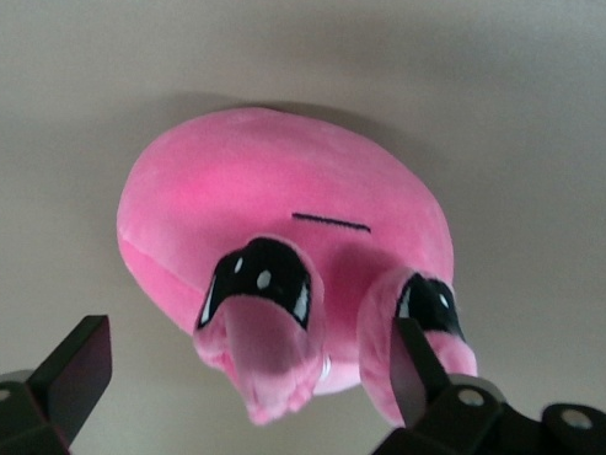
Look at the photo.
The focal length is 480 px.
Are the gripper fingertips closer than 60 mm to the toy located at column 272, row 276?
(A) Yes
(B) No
(A)
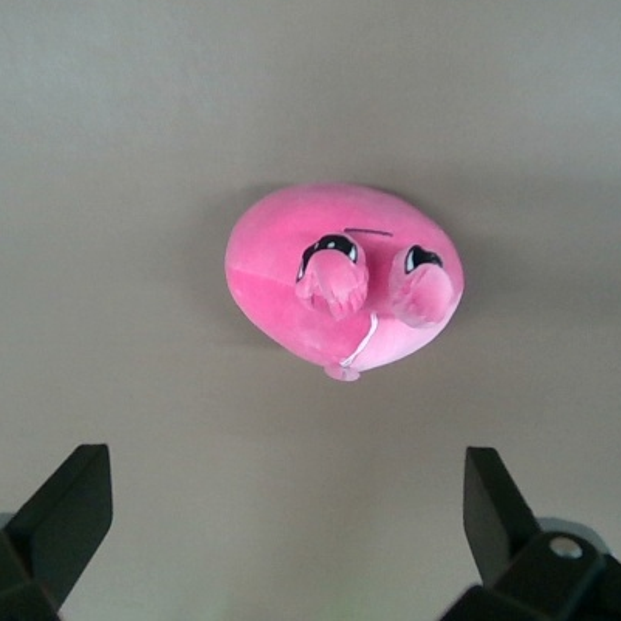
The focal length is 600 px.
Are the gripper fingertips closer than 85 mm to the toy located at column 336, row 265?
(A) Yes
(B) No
(B)
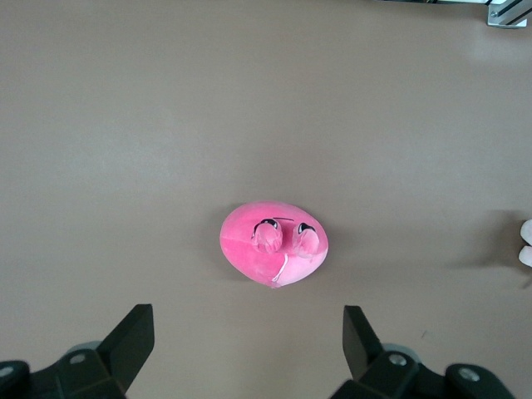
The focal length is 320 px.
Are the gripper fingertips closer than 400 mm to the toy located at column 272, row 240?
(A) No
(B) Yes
(B)
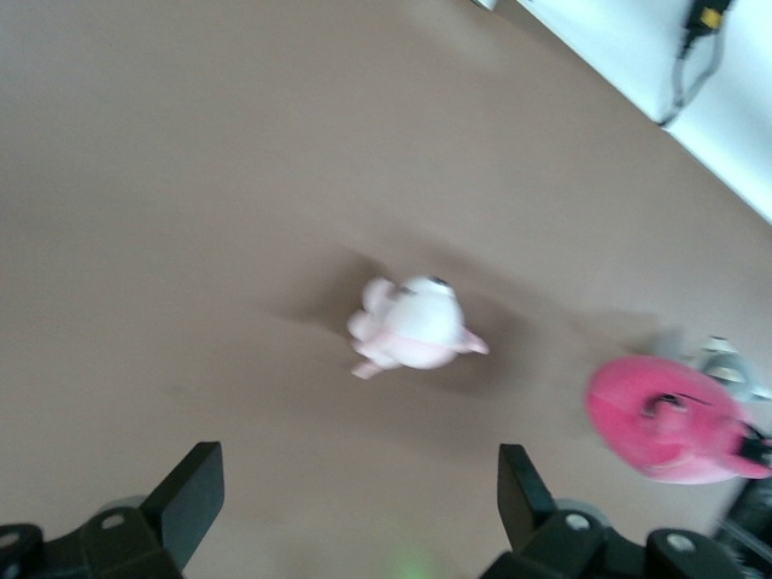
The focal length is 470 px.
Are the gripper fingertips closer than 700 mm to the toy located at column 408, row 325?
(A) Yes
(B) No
(A)
